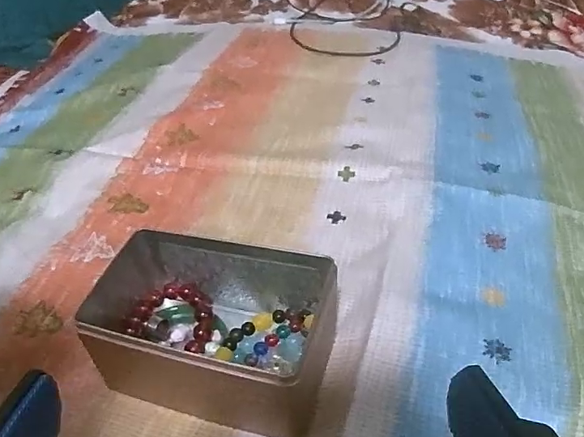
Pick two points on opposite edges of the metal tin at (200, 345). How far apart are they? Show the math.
Real size ≈ 11.2 cm
Endpoints: (184, 412), (226, 241)
Apparent size = √((226 - 184)² + (412 - 241)²) = 176 px
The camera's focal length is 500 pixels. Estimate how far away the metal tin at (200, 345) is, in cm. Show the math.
Distance = focal length × real size / apparent size = 500 × 11.2 / 176 = 31.8 cm
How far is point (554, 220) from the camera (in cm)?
39.6
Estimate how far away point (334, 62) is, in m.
0.665
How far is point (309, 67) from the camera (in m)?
0.658
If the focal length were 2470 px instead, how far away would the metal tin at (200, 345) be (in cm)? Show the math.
Distance = focal length × real size / apparent size = 2470 × 11.2 / 176 = 157.2 cm
